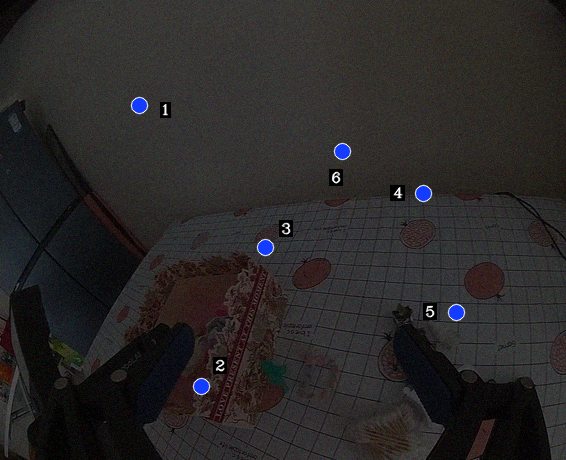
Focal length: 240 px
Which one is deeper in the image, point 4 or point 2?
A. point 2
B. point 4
B.
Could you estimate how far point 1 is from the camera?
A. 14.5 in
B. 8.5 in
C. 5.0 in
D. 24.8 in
D.
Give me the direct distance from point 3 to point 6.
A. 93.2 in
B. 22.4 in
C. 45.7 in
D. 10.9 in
D.
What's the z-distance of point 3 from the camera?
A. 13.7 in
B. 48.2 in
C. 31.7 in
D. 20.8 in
D.
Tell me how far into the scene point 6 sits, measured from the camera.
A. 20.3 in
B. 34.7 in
A.
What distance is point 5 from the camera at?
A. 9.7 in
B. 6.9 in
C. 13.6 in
A.
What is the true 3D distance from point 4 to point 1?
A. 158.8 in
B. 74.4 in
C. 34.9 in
C.
